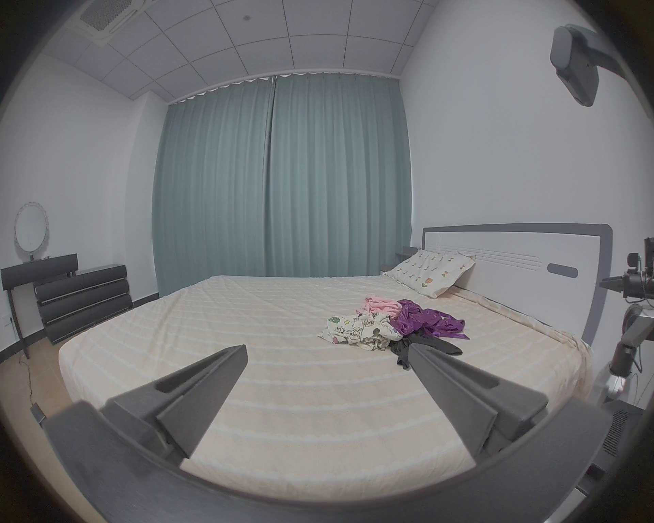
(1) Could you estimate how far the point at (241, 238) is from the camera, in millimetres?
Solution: 1855
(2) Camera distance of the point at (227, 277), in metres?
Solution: 1.505
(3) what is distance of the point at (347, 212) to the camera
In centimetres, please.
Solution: 183.7
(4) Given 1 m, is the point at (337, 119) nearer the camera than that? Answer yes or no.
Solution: No.
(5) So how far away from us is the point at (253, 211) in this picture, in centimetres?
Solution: 181.3
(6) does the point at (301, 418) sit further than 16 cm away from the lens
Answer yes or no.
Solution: Yes.
